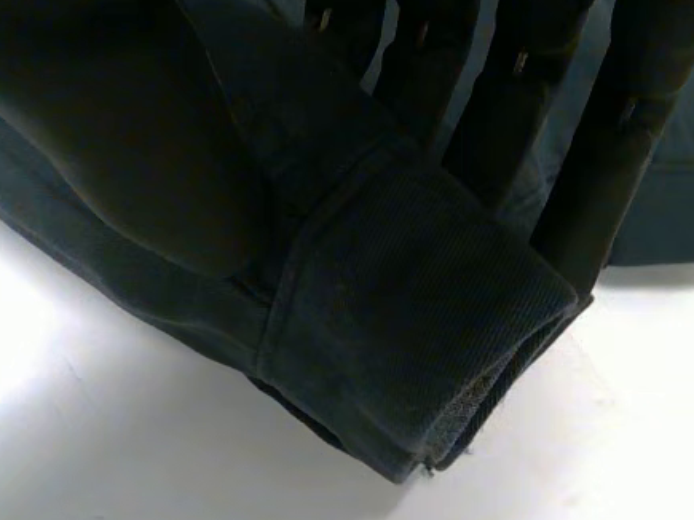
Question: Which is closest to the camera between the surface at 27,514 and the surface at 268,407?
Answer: The surface at 27,514 is in front.

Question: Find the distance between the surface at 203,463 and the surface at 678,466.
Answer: I get 15.7 centimeters.

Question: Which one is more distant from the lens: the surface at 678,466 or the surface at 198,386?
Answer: The surface at 678,466, I'd say.

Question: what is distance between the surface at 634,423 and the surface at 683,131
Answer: Roughly 11.6 centimeters.

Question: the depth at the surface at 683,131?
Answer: 24.4 centimeters.

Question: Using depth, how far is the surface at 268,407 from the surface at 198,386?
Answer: Best guess: 2.0 centimeters.

